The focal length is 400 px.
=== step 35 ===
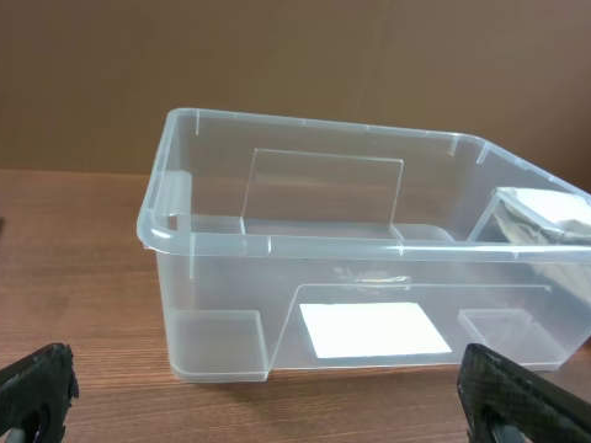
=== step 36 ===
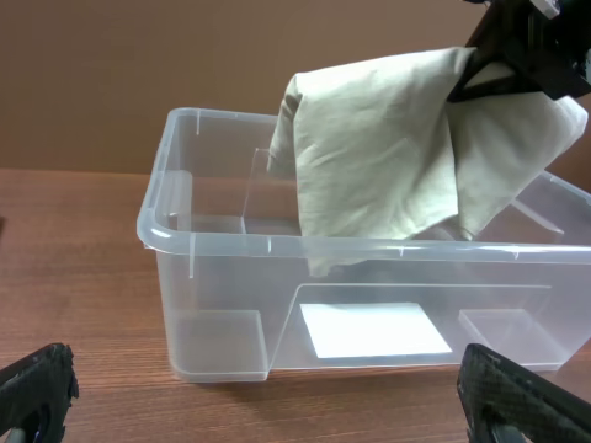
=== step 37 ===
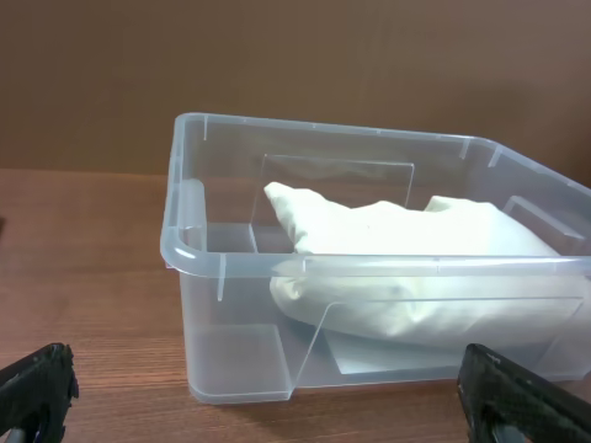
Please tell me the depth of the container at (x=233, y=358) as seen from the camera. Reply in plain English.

Roughly 25.0 centimetres.

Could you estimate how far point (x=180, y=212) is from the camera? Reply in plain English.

Depth: 23.4 centimetres.

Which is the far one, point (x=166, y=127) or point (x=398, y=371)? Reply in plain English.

Point (x=166, y=127), I'd say.

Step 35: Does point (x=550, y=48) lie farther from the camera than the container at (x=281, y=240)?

yes

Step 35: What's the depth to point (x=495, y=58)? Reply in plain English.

61.8 centimetres or so.

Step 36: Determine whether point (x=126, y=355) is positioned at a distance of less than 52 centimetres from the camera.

yes

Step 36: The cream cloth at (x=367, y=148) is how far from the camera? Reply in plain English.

Somewhere near 34.9 centimetres.

